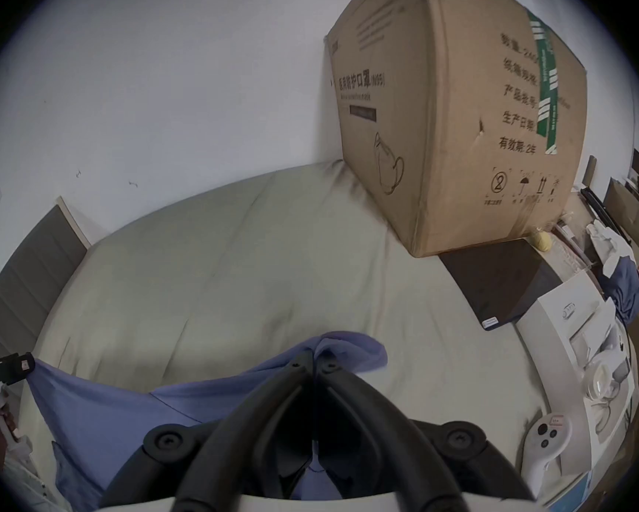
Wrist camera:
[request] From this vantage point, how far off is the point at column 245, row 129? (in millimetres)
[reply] Depth: 668 mm.
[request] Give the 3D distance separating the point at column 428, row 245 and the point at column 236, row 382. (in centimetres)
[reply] Looks like 35.5 cm.
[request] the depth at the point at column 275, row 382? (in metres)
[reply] 0.075 m.
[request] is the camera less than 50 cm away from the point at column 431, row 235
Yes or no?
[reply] Yes.
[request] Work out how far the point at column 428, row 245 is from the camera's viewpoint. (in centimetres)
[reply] Approximately 33.3 cm.
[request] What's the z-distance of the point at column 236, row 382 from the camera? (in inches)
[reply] Estimated at 8.3 in.
